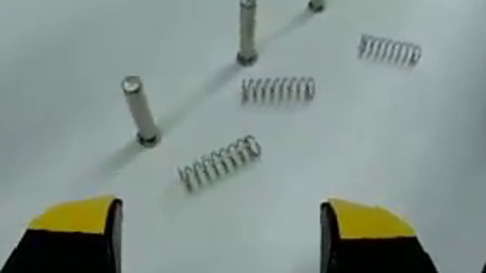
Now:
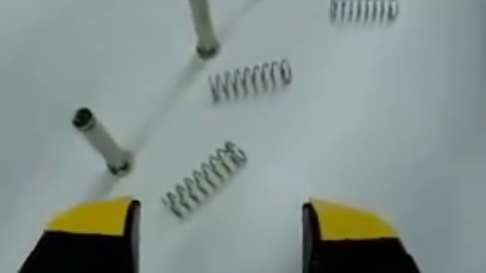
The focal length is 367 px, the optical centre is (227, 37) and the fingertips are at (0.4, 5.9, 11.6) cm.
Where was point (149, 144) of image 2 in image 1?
[179, 125]
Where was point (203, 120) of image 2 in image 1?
[230, 114]
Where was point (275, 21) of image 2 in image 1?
[310, 47]
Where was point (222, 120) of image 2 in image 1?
[246, 117]
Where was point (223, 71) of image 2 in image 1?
[256, 78]
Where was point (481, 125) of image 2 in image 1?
[474, 177]
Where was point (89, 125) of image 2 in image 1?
[135, 90]
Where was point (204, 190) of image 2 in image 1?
[218, 172]
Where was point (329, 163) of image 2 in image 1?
[332, 173]
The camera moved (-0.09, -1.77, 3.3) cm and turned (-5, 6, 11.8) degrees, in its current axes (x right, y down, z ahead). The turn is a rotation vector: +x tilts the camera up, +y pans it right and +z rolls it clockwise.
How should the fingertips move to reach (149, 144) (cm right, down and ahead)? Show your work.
Same point in image 1: (179, 125)
Lens distortion: small
Corrected for the turn = (179, 125) rotated by (5, -6, -11.8) degrees = (157, 105)
Shift in y = 105 − 144 = -39 px
Pixels from centre = 105 − 37 = 68 px
Depth = (focal length × move down − pixels from centre × move ahead) / shift = (367 × (-1.77) − 68 × 3.3) / (-39) = (-649.59 − 224.4) / (-39) = -873.99 / (-39) = 22.4 cm
Right of the camera ≈ -5.0 cm
Down from the camera ≈ 6.9 cm
Offset = (right, down, depth) − fingertips = (-5.0, 6.9, 22.4) − (0.4, 5.9, 11.6) = (-5.4, 1.0, 10.8) cm
Between the fingers? no
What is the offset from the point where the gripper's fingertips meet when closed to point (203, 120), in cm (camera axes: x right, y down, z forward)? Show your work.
Same point in image 1: (230, 114)
Lens distortion: small
Corrected for the turn = (230, 114) rotated by (5, -6, -11.8) degrees = (204, 83)
Shift in y = 83 − 120 = -37 px
Pixels from centre = 83 − 37 = 46 px
Depth = (focal length × move down − pixels from centre × move ahead) / shift = (367 × (-1.77) − 46 × 3.3) / (-37) = (-649.59 − 151.8) / (-37) = -801.39 / (-37) = 21.7 cm
Right of the camera = (x − centre x) × depth / focal length = (203 − 227) × 21.7 / 367 = -1.4 cm
Down from the camera = (y − centre y) × depth / focal length = (120 − 37) × 21.7 / 367 = 4.9 cm
Offset = (right, down, depth) − fingertips = (-1.4, 4.9, 21.7) − (0.4, 5.9, 11.6) = (-1.8, -1.0, 10.1) cm
Between the fingers? no
